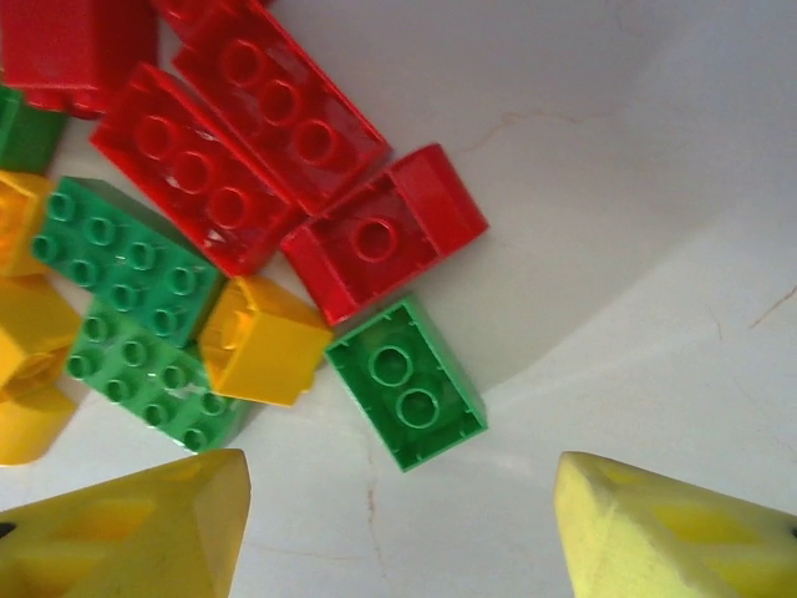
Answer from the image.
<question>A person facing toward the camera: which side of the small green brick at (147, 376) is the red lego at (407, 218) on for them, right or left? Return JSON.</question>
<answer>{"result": "left"}</answer>
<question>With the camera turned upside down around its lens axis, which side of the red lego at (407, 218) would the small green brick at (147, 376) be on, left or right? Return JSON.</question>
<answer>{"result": "right"}</answer>
